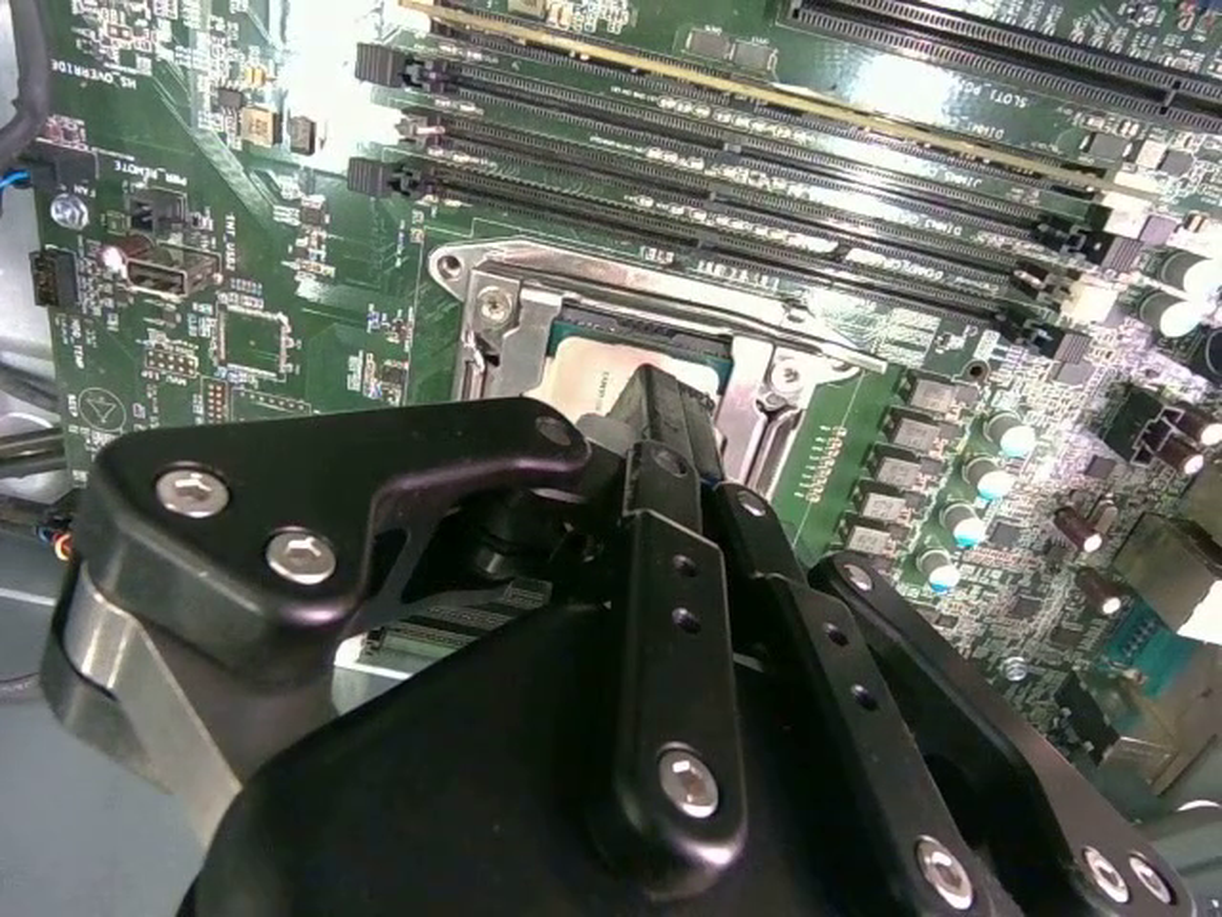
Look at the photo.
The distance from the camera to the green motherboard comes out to 162 mm.
